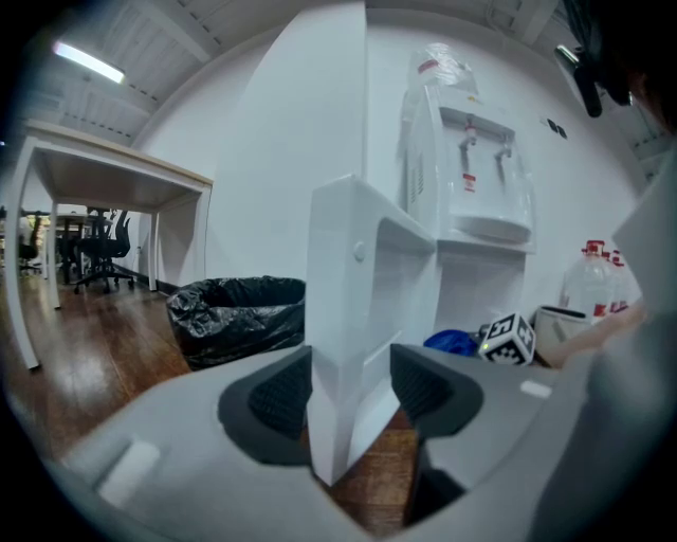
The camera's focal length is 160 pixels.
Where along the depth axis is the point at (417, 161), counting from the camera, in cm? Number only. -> 38.1
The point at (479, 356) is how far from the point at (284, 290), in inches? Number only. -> 16.0
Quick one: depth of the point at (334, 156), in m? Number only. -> 0.365
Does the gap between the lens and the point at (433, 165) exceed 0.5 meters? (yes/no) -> no
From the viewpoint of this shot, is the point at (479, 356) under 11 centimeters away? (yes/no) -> no
